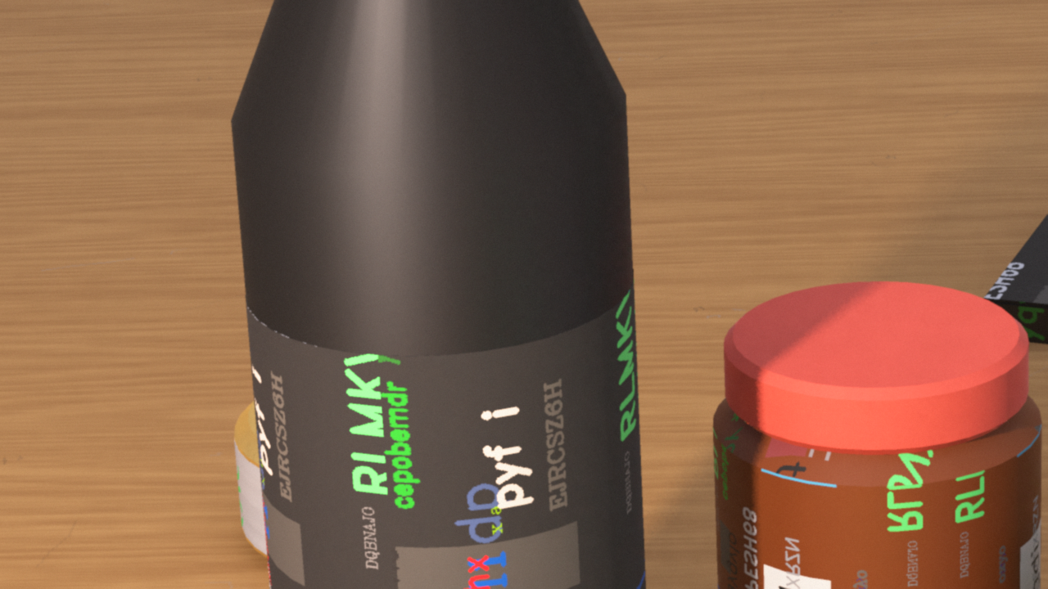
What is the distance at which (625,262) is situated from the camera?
64.0 centimetres

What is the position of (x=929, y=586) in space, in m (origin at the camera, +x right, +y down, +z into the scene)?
(0.084, 0.061, 0.694)

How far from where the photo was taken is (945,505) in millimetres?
689

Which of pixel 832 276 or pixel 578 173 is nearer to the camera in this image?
pixel 578 173

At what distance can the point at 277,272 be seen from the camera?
2.057 ft

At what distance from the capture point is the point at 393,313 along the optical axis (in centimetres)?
61.6

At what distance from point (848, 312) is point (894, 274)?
0.34 metres

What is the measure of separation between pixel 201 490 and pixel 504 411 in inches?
12.67

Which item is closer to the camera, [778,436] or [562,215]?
[562,215]

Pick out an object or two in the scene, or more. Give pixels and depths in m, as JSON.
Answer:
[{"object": "jar", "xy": [878, 443], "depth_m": 0.685}]

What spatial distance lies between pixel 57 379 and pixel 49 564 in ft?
0.43

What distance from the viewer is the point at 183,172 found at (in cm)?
119.2

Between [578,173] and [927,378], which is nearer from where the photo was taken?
[578,173]

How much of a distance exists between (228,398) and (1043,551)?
0.26 meters

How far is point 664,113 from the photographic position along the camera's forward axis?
122.8cm

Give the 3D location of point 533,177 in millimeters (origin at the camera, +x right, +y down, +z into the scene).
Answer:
(2, -22, 612)

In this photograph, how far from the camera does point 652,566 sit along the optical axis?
873mm

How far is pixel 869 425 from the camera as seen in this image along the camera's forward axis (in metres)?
0.68
